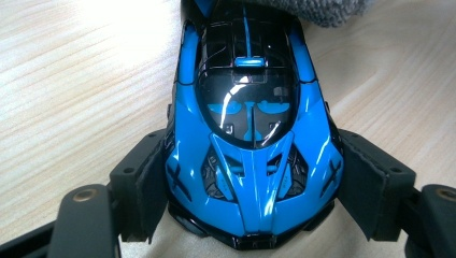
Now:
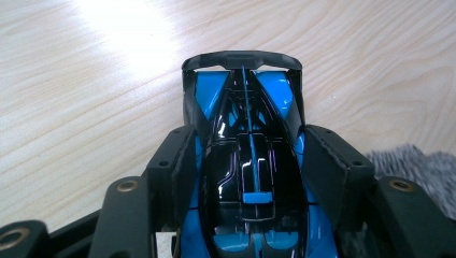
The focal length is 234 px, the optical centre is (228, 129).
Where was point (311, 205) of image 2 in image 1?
[302, 83]
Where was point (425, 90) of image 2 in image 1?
[433, 9]
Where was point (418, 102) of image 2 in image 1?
[424, 20]
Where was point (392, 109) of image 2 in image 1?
[394, 26]
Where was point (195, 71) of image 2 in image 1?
out of view
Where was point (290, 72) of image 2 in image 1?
out of view
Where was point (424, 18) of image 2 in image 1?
out of view
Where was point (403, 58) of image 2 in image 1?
out of view
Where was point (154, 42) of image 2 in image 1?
out of view
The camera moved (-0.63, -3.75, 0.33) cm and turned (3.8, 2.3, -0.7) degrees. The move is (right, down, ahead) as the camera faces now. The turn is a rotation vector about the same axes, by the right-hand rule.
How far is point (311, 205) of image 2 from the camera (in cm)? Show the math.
Same point in image 1: (302, 83)
Lens distortion: small
Corrected for the turn = (302, 83) rotated by (-3.8, -2.3, 0.7) degrees = (292, 100)
Shift in y = 100 − 205 = -105 px
Pixels from centre = 100 − 129 = -29 px
Depth = (focal length × move down − pixels from centre × move ahead) / shift = (234 × (-3.75) − (-29) × 0.33) / (-105) = (-877.5 − (-9.57)) / (-105) = -867.93 / (-105) = 8.3 cm
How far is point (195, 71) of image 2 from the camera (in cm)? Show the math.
Same point in image 1: out of view, so can't triangulate
Depth ≈ 12.0 cm
